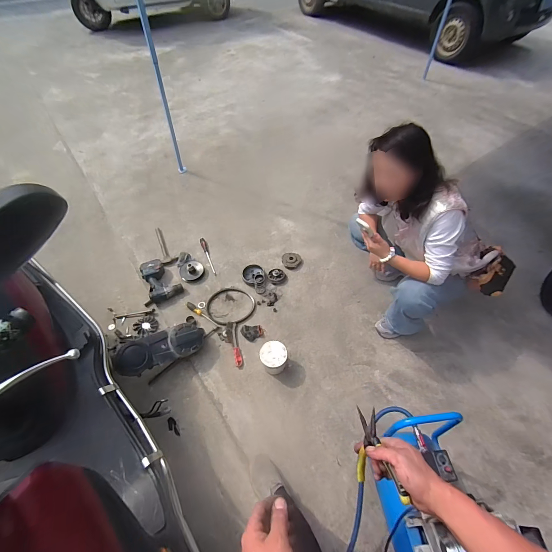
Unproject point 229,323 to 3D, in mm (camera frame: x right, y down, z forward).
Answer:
(-226, 228, 1394)

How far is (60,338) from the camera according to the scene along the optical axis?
951mm

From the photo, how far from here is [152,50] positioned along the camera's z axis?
1.510m

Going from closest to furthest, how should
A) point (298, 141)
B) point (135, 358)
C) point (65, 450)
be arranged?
1. point (65, 450)
2. point (135, 358)
3. point (298, 141)

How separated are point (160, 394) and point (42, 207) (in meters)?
1.058

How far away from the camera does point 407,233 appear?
3.500ft

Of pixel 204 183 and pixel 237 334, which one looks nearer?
pixel 237 334

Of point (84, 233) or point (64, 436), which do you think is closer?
point (64, 436)

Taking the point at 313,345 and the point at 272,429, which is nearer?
the point at 272,429

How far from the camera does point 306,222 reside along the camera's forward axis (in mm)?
1739

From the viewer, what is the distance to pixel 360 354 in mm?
1318

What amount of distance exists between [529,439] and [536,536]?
633 millimetres

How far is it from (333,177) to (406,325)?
3.620 feet

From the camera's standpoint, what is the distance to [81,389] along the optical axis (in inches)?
36.06

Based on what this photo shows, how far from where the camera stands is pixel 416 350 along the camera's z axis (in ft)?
4.334

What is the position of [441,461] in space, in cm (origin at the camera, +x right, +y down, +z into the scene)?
(43.9, 49.4, 76.9)

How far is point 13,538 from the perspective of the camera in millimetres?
395

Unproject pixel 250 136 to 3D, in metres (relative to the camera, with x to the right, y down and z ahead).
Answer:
(-0.202, -1.111, 2.305)

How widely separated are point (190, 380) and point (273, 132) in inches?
76.47

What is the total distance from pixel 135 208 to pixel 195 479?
1474mm

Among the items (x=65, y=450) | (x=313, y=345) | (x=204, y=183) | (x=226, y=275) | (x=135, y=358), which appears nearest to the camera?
(x=65, y=450)

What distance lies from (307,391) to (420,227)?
0.788 meters

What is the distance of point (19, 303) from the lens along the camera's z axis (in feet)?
2.802
